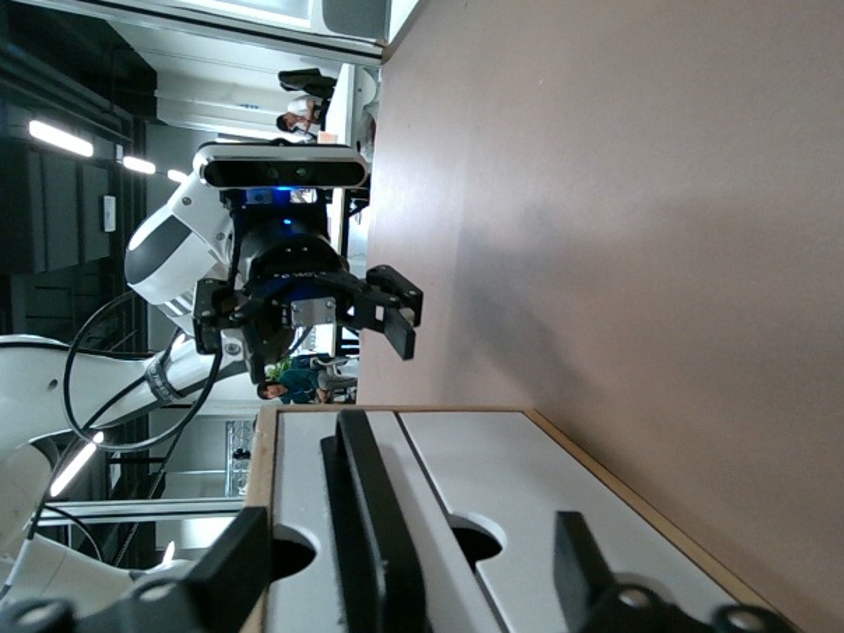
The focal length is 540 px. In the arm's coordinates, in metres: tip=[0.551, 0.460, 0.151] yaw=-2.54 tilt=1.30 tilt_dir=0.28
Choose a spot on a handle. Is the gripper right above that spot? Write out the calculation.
Handle: pixel (375, 551)
Spot straight below the gripper: (802, 499)
Error right in the picture ≈ -0.007 m
Error up in the picture ≈ -0.009 m
Picture right, in the arm's axes = (cos(yaw), sin(yaw)) = (cos(-2.54), sin(-2.54)) = (-0.824, -0.566)
Picture up, in the arm's axes = (-sin(yaw), cos(yaw)) = (0.566, -0.824)
Move = error right · picture right + error up · picture up = -0.007 · (-0.824, -0.566) + (-0.009) · (0.566, -0.824) = (0.001, 0.011) m
New position = tip + move = (0.551, 0.460) + (0.001, 0.011) = (0.552, 0.471) m
Distance to move = √(0.001² + 0.011²) = 0.011 m
Lined up (within 0.02 m)? 0.011 < 0.02, so yes
